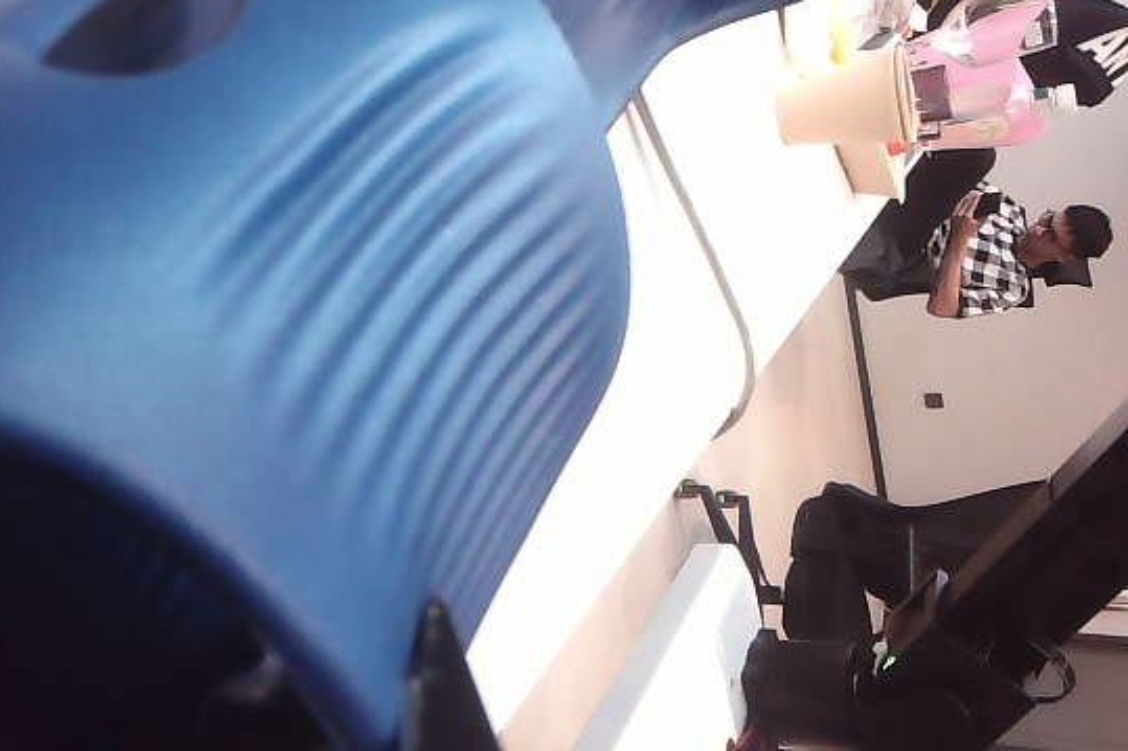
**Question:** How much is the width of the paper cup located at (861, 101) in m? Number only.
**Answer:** 0.062

